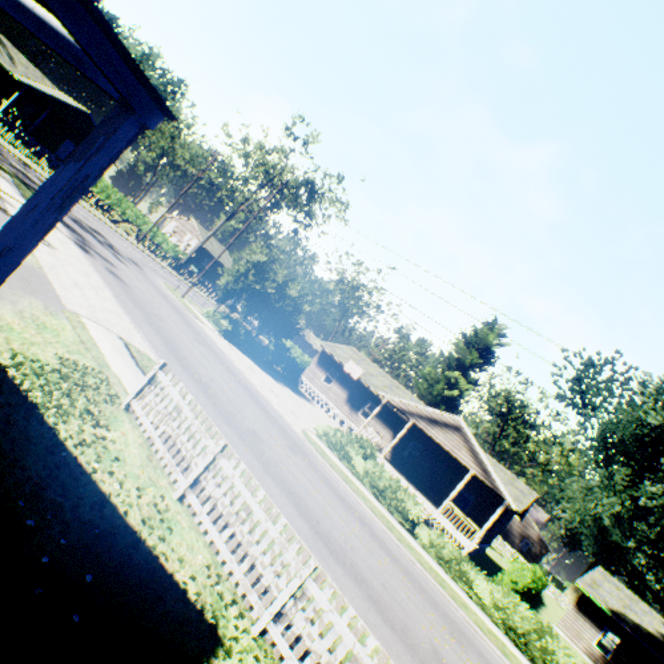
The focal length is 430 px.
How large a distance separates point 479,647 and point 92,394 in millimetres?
14059

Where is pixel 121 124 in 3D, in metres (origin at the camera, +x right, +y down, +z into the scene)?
(-2.09, -2.06, 4.06)

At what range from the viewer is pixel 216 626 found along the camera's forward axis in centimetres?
553

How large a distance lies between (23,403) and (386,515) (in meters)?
17.2

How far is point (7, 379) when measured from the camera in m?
6.42

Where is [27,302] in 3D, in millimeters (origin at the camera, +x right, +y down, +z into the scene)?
(-7057, -679, 9401)

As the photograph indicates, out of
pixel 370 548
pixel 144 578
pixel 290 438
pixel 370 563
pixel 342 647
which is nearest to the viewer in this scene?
pixel 144 578

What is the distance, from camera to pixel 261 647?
19.2 feet

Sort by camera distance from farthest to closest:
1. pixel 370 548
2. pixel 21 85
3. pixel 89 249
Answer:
1. pixel 21 85
2. pixel 89 249
3. pixel 370 548

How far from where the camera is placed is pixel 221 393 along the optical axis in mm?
16058

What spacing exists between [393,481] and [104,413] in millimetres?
16803

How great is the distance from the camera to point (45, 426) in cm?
621

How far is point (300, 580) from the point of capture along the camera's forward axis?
6061 mm

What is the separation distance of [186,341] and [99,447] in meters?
13.0

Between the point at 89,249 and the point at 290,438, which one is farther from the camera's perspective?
the point at 89,249

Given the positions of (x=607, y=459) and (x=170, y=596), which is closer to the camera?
(x=170, y=596)

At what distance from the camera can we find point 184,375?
46.4 feet

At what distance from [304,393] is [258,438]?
2564 cm

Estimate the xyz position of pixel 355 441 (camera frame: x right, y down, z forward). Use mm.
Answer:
(1466, 7043, 27906)

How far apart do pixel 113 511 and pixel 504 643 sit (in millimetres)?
16937

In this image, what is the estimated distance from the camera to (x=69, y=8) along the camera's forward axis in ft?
9.98

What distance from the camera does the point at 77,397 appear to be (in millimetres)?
7603

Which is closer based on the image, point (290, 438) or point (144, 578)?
point (144, 578)
